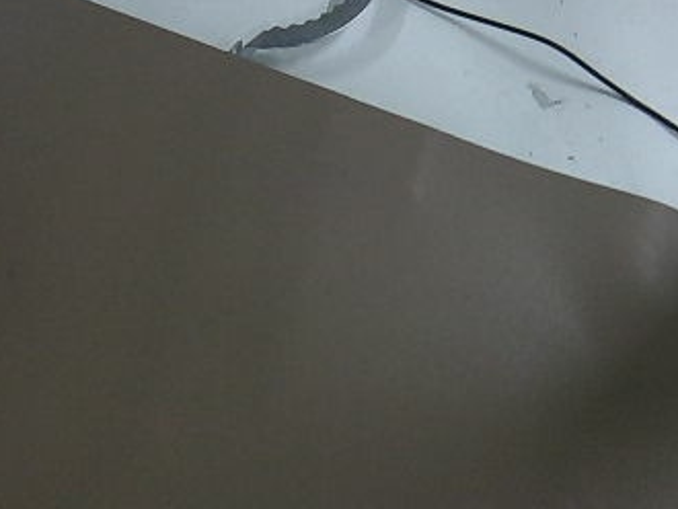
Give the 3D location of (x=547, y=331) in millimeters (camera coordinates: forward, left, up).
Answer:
(345, -75, -28)

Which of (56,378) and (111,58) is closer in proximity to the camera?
(56,378)

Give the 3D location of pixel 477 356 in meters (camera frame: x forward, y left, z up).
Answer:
(0.335, -0.048, -0.036)

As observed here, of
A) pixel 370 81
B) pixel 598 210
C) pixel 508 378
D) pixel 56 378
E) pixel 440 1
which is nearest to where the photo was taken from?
pixel 56 378

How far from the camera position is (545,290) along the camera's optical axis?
0.35 m

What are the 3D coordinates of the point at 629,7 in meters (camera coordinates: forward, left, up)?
(0.571, -0.173, 0.147)

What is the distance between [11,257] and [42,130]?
50 millimetres

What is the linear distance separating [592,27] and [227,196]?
30.8 centimetres

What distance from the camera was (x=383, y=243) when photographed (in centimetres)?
34.6

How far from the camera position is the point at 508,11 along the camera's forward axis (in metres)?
0.55

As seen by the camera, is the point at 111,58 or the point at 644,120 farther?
the point at 644,120

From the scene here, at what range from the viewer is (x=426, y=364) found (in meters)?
0.33

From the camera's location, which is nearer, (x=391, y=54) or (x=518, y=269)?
(x=518, y=269)

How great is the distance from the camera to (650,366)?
348 mm

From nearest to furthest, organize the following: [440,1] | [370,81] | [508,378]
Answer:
[508,378]
[370,81]
[440,1]

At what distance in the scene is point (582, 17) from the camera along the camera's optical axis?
55.9cm

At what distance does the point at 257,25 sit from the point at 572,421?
0.908 ft

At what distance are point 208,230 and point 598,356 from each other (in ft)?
0.48

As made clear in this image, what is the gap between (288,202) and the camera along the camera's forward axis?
1.130 ft

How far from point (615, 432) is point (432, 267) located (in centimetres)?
8.5

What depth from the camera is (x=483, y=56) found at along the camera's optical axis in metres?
0.53

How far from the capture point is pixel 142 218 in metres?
0.33

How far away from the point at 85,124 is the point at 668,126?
0.34m
